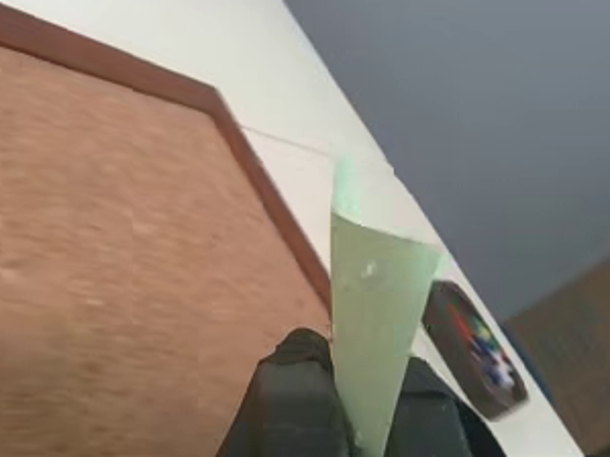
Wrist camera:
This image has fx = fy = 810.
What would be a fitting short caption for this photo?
Gripper holding a pale green slip by a framed board
Estimate depth: point (211,88). [centimetres]
About 35.3 centimeters.
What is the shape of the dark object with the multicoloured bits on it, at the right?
an oblong with rounded corners
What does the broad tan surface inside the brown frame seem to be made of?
cork
i need the depth for the green note near (384,309)
[centimetres]
About 8.0 centimeters from the camera.
